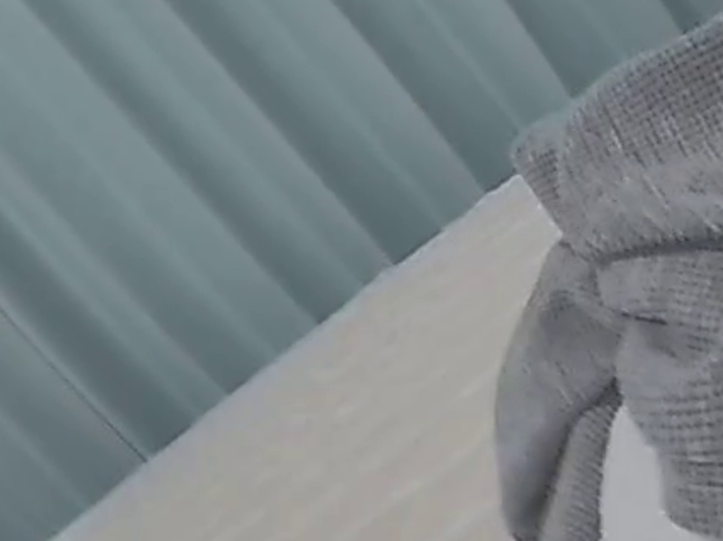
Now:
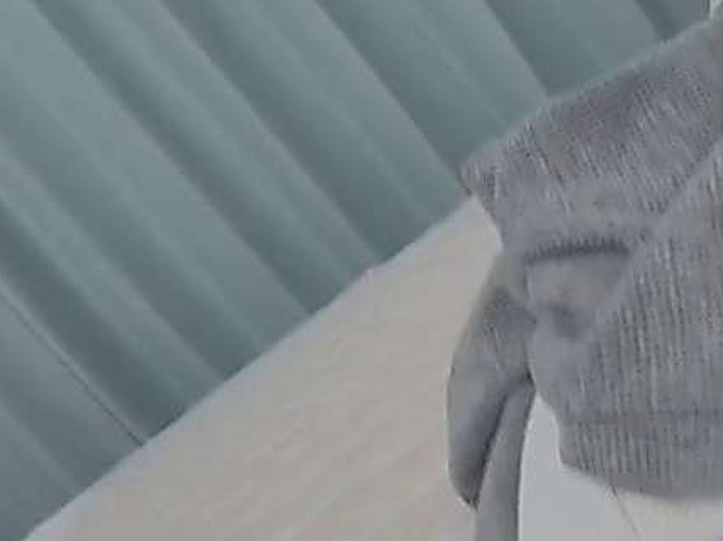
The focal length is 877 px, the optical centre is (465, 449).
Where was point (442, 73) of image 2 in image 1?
[454, 68]
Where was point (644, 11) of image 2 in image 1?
[662, 0]
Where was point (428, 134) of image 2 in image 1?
[445, 133]
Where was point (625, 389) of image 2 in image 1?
out of view
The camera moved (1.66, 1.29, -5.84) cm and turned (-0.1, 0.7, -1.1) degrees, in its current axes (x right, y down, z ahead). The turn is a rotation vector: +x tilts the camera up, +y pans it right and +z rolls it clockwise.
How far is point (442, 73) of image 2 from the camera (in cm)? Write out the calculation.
In image 1: (454, 68)
Lens distortion: too large to triangulate
Depth ~ 140.3 cm
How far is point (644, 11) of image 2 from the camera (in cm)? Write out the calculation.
In image 1: (662, 0)
Lens distortion: too large to triangulate
Depth ~ 138.7 cm
